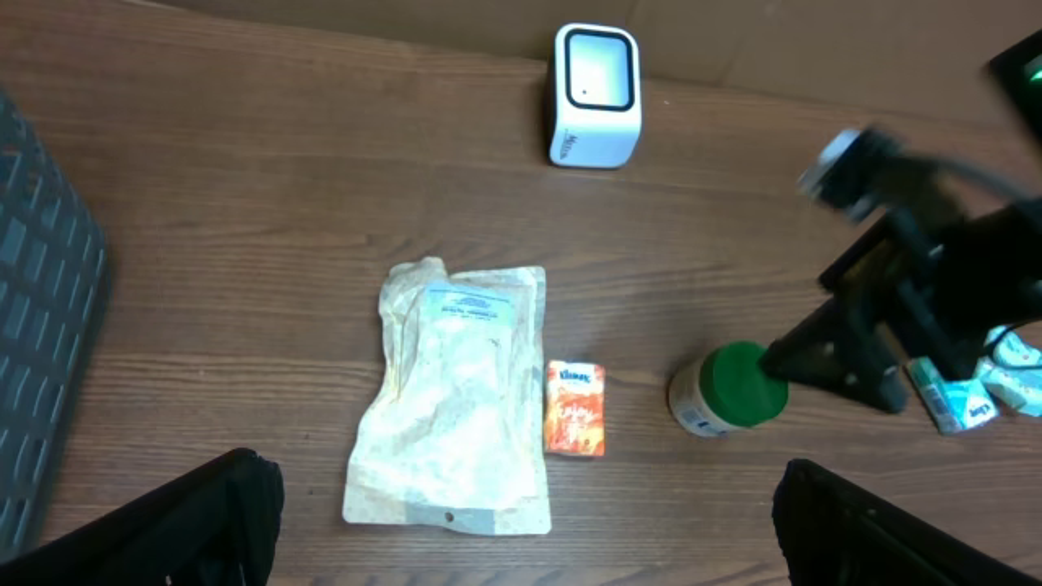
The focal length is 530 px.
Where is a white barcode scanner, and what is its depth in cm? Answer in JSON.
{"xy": [595, 62], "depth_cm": 52.8}
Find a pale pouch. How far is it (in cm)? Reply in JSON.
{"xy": [446, 469], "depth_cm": 40.3}
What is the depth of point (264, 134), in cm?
51.4
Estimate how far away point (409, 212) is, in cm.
51.1
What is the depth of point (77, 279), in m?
0.363
